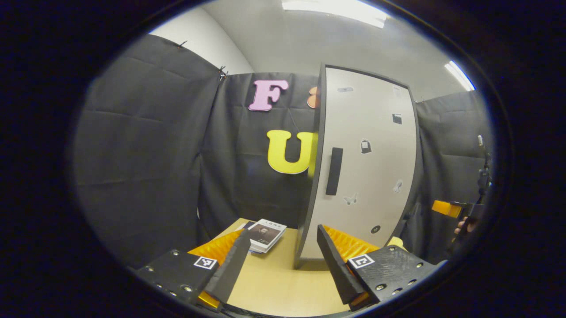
Which lies at the greater depth: the black vertical handle seen at (334,171) or pixel (305,152)?
It would be pixel (305,152).
is pixel (383,141) nearer to camera compared to pixel (245,201)
Write 1 for yes and 0 for no.
1
Depth estimate for pixel (371,234), please.
I'd estimate 38.3 cm.
